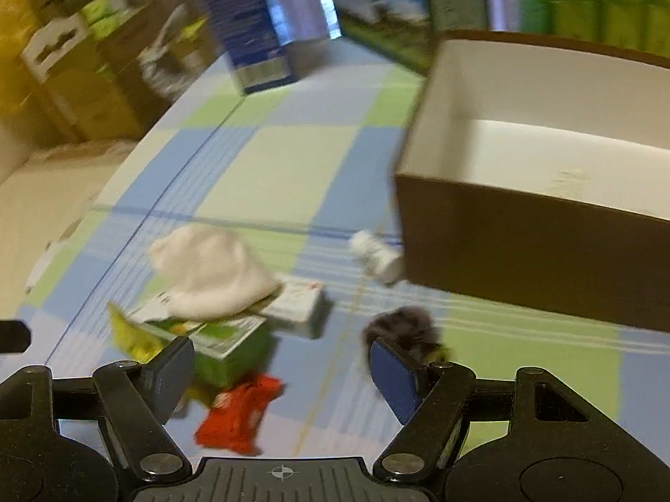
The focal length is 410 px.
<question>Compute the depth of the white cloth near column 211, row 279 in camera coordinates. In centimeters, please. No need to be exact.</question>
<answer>From the viewpoint of this photo, the white cloth near column 211, row 279 is 32 centimeters away.</answer>
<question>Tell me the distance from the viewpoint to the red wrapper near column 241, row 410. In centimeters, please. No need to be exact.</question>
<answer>In this image, the depth of the red wrapper near column 241, row 410 is roughly 27 centimeters.</answer>
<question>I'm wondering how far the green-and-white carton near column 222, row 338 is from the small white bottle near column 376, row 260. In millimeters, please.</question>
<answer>The actual distance between the small white bottle near column 376, row 260 and the green-and-white carton near column 222, row 338 is close to 137 millimeters.</answer>
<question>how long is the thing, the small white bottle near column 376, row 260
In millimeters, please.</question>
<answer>Taking its longest dimension, the small white bottle near column 376, row 260 measures about 55 millimeters.</answer>
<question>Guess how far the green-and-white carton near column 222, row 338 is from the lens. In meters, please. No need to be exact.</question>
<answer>The distance between the lens and the green-and-white carton near column 222, row 338 is 0.30 meters.</answer>
